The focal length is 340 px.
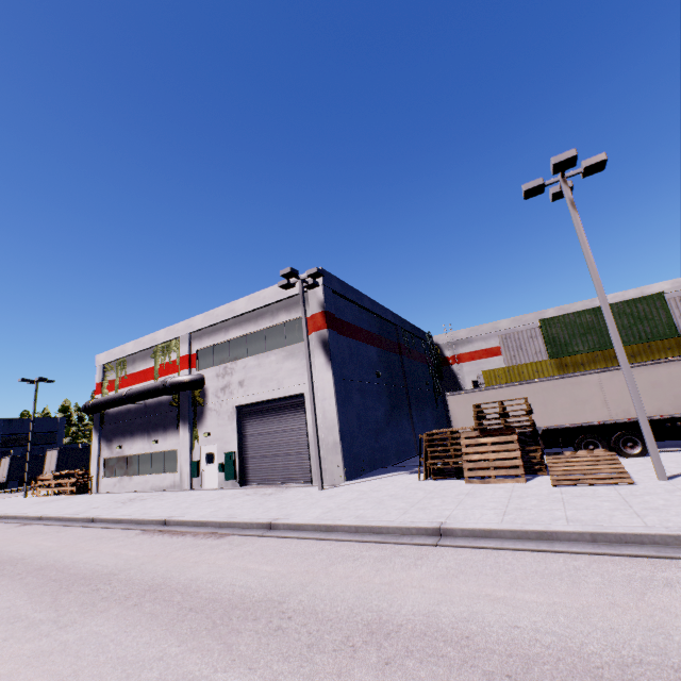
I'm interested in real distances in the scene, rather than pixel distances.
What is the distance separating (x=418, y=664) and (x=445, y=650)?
15.5 inches

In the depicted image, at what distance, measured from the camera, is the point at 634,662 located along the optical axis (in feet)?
11.5

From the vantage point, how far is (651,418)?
43.8ft

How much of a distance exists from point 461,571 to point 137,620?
5.52 m

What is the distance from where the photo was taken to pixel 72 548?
1091cm

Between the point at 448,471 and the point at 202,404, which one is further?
the point at 202,404

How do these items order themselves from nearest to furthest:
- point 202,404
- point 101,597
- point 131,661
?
point 131,661, point 101,597, point 202,404

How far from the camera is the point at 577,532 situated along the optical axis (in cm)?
645

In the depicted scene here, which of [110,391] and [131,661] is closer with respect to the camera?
[131,661]

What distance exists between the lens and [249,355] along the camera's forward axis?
67.4 feet

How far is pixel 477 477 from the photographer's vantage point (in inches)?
512

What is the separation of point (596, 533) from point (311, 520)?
6.58 metres

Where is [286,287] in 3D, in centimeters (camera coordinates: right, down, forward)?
(-276, -271, 1750)

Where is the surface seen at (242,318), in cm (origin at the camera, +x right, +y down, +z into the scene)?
(-612, -136, 2119)

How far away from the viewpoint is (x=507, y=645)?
3.98 metres

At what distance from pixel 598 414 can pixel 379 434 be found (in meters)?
11.2

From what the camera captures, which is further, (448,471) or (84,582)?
(448,471)

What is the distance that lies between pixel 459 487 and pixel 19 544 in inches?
629

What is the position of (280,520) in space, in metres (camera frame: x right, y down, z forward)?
(-1.75, 5.26, 9.94)

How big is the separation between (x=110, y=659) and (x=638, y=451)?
55.3 ft

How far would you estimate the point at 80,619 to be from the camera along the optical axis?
5941mm

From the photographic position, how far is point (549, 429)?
50.2 ft

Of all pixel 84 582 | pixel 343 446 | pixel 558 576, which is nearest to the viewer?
pixel 558 576
